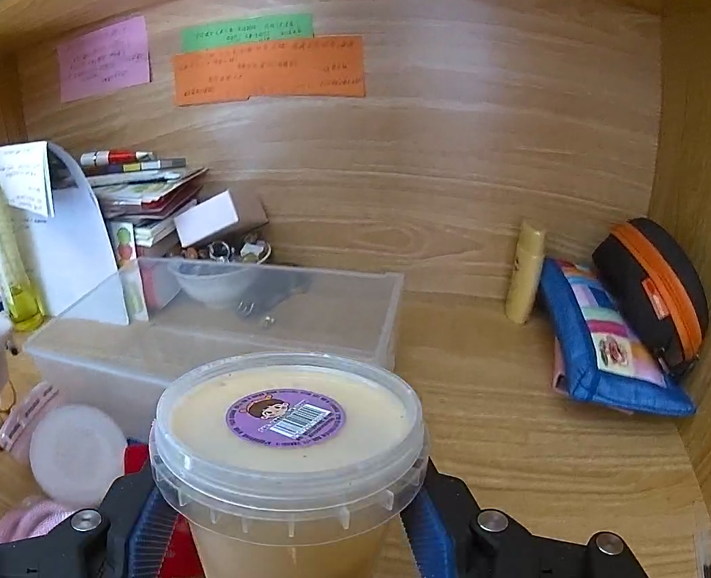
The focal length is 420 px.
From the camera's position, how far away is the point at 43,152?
266 mm

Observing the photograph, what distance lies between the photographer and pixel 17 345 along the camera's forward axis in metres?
0.35

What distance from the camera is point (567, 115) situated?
14.14 inches

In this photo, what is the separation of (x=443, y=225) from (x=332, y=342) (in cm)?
17.6

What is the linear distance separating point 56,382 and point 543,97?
0.50 metres

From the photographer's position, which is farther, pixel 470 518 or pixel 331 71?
pixel 331 71

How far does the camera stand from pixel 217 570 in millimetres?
80

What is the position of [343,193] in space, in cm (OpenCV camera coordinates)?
(-1.0, -10.2, 43.8)

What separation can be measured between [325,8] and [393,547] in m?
0.45

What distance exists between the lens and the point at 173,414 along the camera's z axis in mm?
88

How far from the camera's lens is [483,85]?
0.36m

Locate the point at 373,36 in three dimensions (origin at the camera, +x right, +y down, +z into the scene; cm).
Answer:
(2.7, -24.7, 35.8)

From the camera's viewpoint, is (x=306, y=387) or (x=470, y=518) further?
(x=306, y=387)

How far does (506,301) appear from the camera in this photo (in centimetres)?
43.7

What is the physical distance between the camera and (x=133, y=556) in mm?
57

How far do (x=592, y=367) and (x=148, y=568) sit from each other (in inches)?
11.67

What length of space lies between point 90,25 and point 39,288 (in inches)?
13.28

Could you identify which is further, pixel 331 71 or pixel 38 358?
pixel 331 71

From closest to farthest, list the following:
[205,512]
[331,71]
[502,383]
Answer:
[205,512]
[502,383]
[331,71]

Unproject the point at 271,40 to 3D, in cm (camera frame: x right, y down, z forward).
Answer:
(-7.4, -25.6, 37.0)

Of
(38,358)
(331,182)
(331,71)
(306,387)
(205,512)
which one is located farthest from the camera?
(331,182)

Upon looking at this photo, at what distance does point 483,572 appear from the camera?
0.204 feet

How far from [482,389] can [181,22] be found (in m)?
0.47
